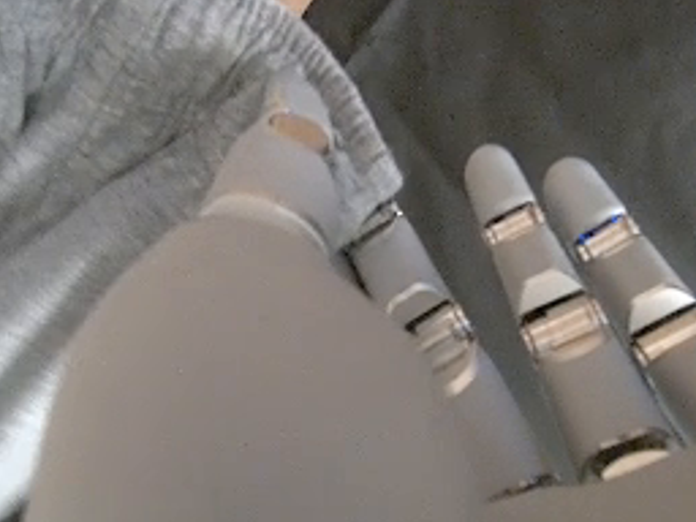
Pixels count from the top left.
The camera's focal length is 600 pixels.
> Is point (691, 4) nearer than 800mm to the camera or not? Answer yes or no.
Yes
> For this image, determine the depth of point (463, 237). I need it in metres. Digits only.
0.454
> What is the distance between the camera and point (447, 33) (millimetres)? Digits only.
445
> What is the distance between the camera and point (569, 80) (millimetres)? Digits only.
421
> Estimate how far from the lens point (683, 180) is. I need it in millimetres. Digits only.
403
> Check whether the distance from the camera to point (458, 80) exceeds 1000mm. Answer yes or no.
No
